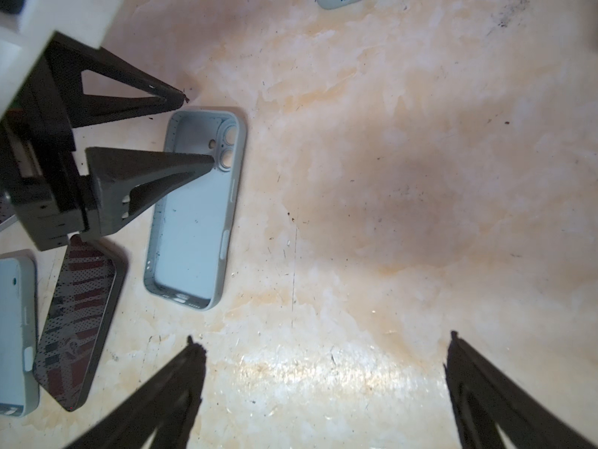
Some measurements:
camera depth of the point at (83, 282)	0.258 metres
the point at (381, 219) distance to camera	0.167 metres
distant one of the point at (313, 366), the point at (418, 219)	the point at (313, 366)
